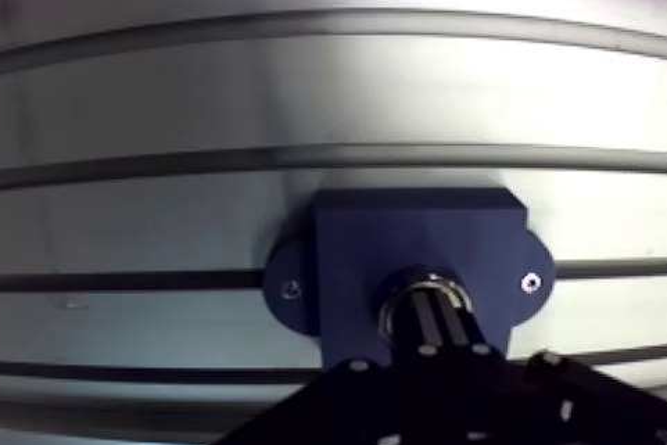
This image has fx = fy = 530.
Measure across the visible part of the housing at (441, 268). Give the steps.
True span ≈ 11.6 cm
Edge pixels: (264, 283), (553, 260)
Apparent span = √((553 - 264)² + (283 - 260)²) = 290 px
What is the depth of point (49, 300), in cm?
22.0
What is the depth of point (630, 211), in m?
0.204
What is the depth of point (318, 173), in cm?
19.7
